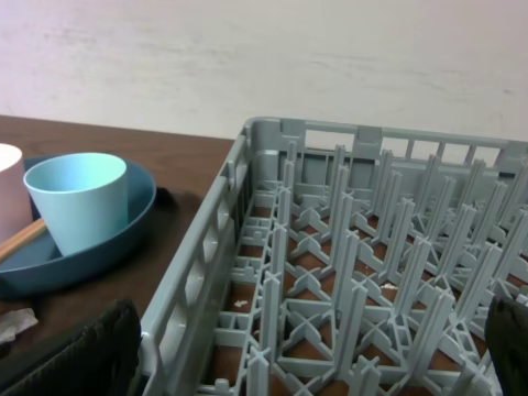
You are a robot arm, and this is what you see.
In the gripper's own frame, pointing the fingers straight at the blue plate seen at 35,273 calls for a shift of 7.9 inches to the left and 3.5 inches down.
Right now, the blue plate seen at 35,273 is 10.3 inches from the gripper tips.
